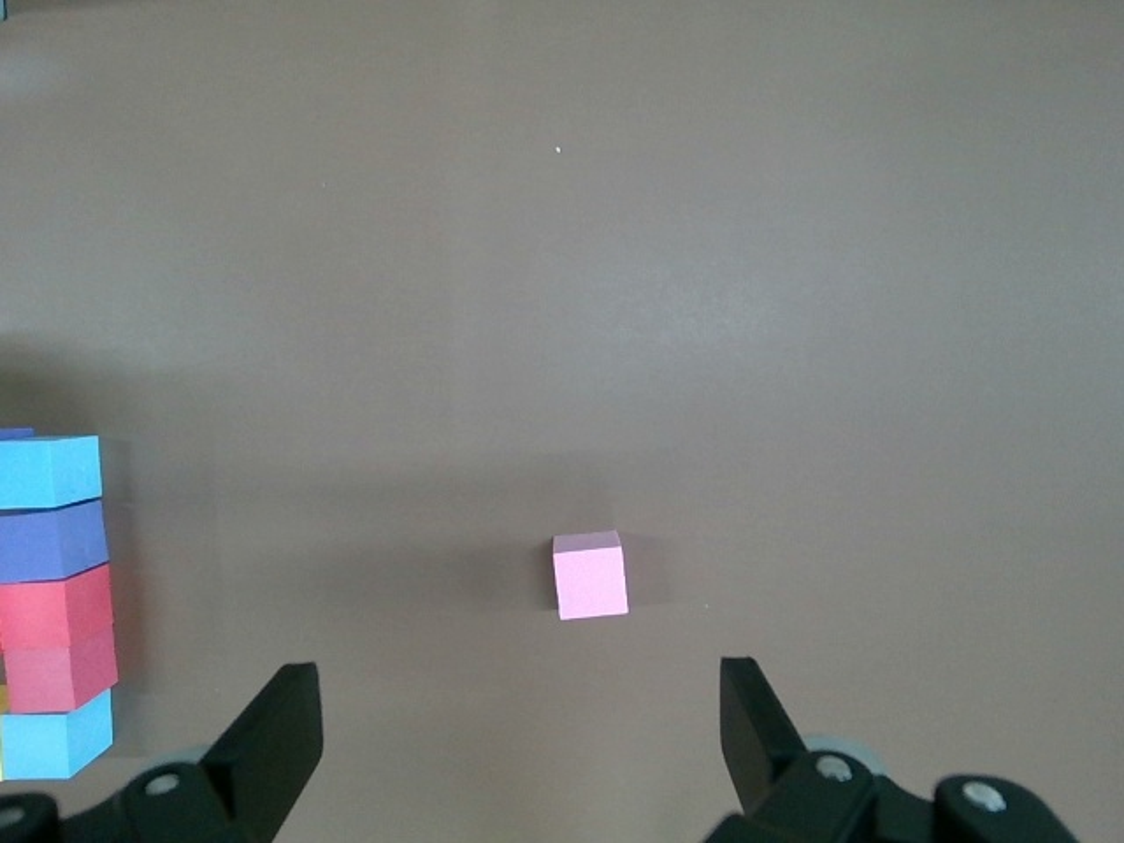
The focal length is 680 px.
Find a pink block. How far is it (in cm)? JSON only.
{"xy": [587, 557], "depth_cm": 59.2}
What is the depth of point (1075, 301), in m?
0.621
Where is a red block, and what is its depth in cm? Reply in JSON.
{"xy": [53, 680], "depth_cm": 60.0}
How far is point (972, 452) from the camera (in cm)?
63.5
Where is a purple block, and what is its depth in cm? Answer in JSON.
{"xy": [44, 543], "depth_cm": 59.1}
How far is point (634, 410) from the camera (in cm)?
63.8
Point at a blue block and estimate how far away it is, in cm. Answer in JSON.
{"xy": [48, 473], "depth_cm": 58.5}
